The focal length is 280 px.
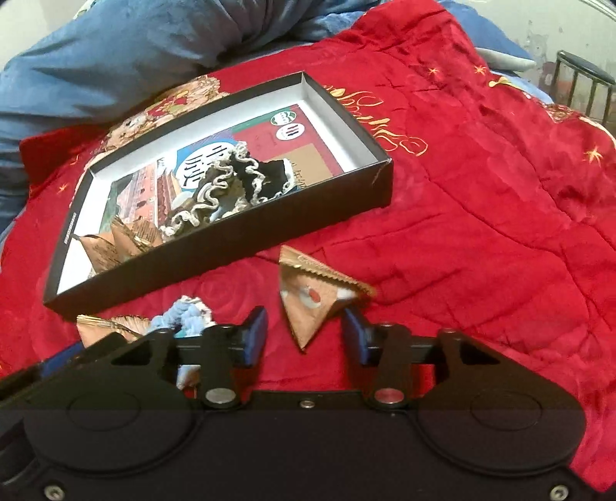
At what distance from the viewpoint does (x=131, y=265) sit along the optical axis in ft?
0.59

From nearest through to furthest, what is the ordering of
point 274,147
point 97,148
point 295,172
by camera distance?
point 295,172, point 274,147, point 97,148

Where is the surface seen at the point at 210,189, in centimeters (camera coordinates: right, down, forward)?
(-7.1, -3.9, 20.1)

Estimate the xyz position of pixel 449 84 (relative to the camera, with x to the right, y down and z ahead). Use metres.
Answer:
(0.188, -0.207, 0.301)

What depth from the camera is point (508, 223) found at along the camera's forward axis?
0.576ft

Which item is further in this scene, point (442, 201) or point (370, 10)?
point (370, 10)

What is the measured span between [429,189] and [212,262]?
0.18m

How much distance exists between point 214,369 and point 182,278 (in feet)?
0.51

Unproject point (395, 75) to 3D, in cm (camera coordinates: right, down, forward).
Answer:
(12.8, -23.8, 34.5)

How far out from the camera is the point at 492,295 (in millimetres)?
147

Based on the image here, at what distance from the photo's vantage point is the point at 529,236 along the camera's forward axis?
0.17 metres

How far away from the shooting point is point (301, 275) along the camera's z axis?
0.471 feet

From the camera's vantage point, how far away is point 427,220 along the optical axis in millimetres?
193

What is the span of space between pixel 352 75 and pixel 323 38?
0.988ft

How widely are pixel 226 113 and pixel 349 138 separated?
0.566ft

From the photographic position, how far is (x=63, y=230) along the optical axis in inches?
9.35

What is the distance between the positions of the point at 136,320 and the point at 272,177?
15.7 centimetres

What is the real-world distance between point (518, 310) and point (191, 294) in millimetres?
223

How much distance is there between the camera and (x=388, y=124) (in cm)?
27.1

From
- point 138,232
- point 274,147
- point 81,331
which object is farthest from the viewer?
point 274,147

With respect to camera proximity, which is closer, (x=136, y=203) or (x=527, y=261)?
(x=527, y=261)

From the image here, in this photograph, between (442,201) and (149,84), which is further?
(149,84)

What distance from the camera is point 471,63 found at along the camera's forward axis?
32.2 centimetres
